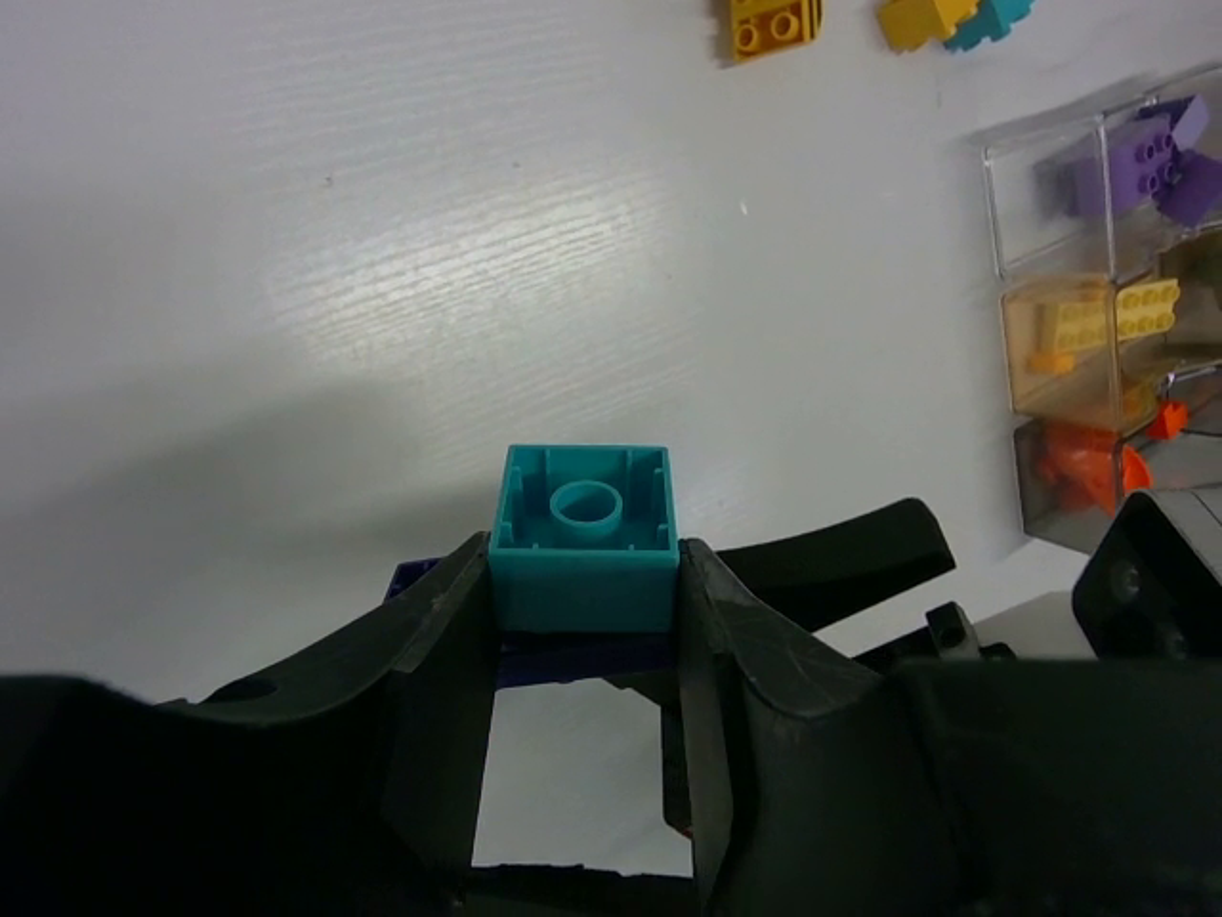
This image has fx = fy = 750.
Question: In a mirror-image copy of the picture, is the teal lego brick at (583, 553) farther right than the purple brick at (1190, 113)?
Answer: yes

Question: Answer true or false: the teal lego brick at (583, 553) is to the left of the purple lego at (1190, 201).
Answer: true

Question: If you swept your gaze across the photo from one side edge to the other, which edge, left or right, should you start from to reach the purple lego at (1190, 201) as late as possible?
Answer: left

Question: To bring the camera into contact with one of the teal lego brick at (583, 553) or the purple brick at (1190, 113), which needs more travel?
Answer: the purple brick

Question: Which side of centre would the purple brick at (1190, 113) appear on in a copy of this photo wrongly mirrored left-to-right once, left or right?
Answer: left

